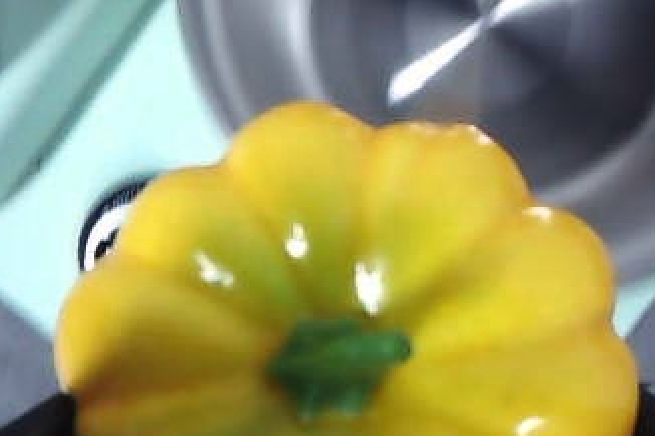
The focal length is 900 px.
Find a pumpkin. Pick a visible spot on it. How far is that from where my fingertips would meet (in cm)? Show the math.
Where the fingertips would meet: at (353, 421), depth ≈ 12.3 cm
Pumpkin: at (344, 380), depth ≈ 10.3 cm
Ahead = object depth − fingertip depth = 10.3 − 12.3 = -2.0 cm
Right of the fingertips ≈ -0.1 cm
Down from the fingertips ≈ -0.9 cm
Total distance = √(ahead² + right² + down²) = √((-2.0)² + (-0.1)² + (-0.9)²) = 2.2 cm
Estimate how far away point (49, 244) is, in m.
0.299
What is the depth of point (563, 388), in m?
0.101
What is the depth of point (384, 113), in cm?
27.9
